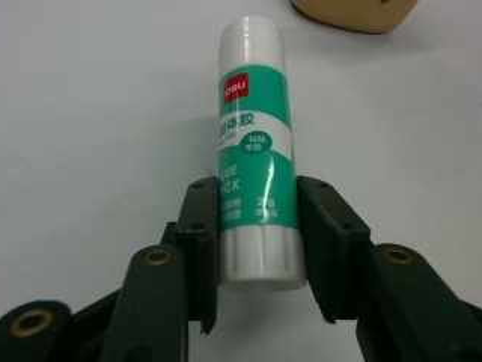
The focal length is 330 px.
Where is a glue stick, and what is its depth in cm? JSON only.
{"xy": [259, 237], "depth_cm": 7.6}
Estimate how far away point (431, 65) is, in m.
0.212
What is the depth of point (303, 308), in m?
0.121
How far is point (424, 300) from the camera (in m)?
0.056
